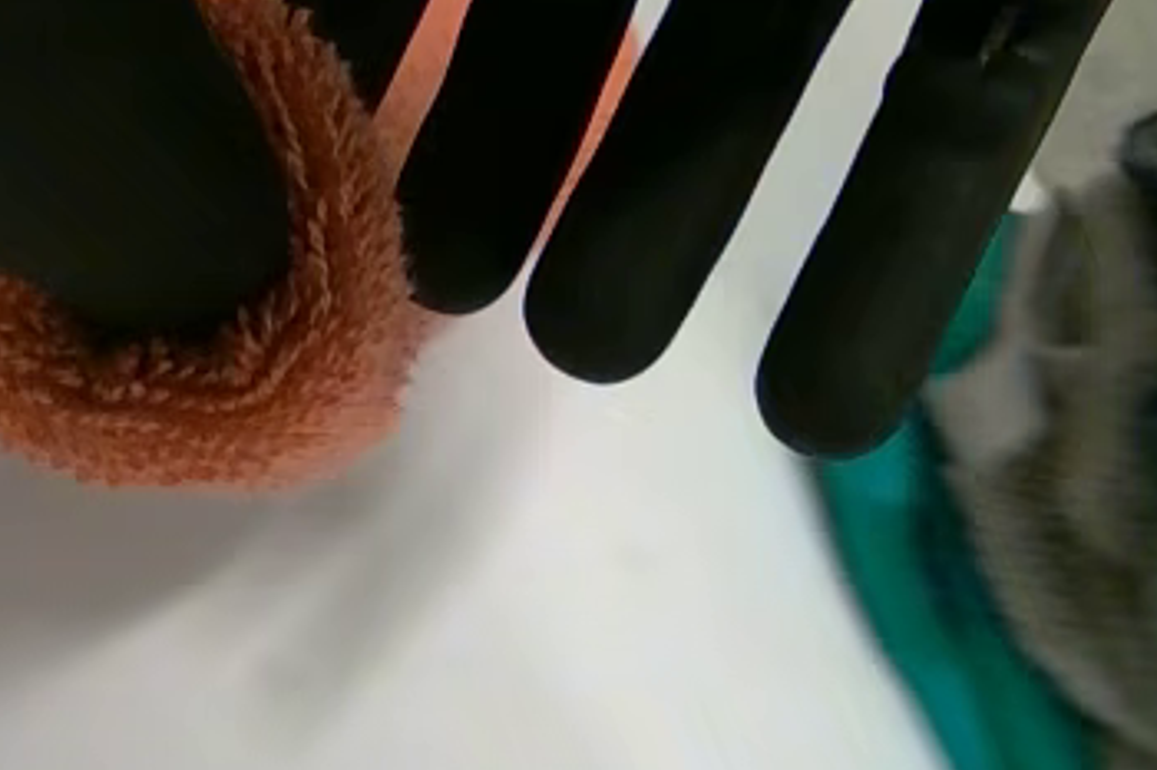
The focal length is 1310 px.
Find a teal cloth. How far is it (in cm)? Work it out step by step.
Pixel: (1023, 758)
Opposite edges: (937, 738), (1048, 680)
Span in pixels = √((1048 - 937)² + (738 - 680)²) = 125 px
Physical span ≈ 2.9 cm
Distance from the camera = focal length · physical span / span in pixels = 1310 · 2.9 / 125 = 30.4 cm
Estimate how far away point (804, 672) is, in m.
0.288
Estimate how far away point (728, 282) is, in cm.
33.2
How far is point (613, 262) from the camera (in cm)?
13.1
